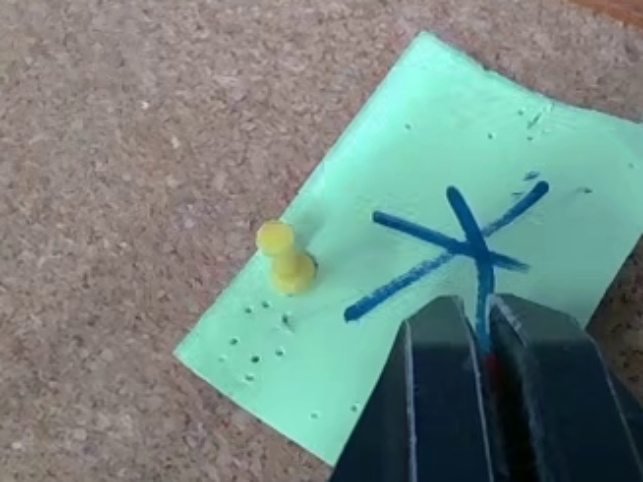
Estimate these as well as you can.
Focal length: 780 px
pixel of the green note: column 437, row 237
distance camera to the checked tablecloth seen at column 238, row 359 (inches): not in frame
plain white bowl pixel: plain white bowl not found
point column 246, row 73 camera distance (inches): 6
